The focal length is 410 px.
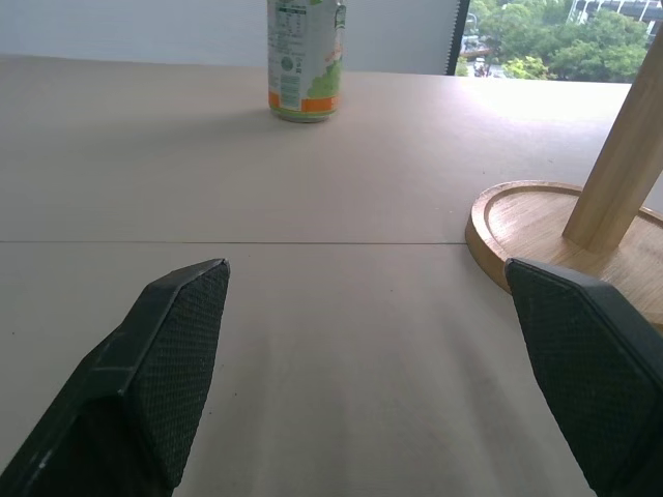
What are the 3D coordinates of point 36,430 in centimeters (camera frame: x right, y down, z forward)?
(-3.9, 2.4, 5.3)

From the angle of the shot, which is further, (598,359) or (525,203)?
(525,203)

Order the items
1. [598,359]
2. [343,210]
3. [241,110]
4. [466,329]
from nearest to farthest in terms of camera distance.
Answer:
[598,359], [466,329], [343,210], [241,110]

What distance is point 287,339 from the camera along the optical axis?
163mm

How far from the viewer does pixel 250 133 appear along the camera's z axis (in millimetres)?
369

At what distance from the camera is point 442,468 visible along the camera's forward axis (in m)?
0.12

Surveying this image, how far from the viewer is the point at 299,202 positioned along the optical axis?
10.23 inches

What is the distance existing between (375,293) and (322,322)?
32 mm

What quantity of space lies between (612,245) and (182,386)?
0.22 m

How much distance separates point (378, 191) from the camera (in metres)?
0.28

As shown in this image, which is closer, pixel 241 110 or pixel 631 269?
pixel 631 269

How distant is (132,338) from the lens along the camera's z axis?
0.207 ft

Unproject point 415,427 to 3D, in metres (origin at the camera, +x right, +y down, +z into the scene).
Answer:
(0.027, 0.059, 0.135)

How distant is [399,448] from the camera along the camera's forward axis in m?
0.13

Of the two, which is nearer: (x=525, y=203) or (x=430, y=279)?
(x=430, y=279)

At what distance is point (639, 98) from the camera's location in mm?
187

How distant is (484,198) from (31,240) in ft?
0.83

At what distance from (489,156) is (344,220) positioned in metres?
0.17

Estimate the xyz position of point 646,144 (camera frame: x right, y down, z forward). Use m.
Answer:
(0.146, -0.049, 0.189)

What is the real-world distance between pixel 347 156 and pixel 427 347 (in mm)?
205

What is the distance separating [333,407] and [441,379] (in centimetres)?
4.2

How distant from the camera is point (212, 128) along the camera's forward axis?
373mm

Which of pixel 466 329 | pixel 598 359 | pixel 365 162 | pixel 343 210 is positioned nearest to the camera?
pixel 598 359
